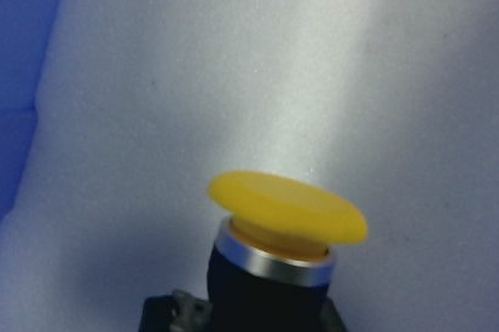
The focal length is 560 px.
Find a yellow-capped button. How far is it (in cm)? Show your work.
Location: (286, 217)
Opposite edges: (207, 191), (359, 242)
Apparent span = √((359 − 207)² + (242 − 191)²) = 160 px
Actual span ≈ 4.5 cm
Depth = focal length × actual span ÷ apparent span = 560 × 4.5 ÷ 160 = 15.8 cm
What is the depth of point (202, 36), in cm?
18.9
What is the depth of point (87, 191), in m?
0.190
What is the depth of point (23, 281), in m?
0.190
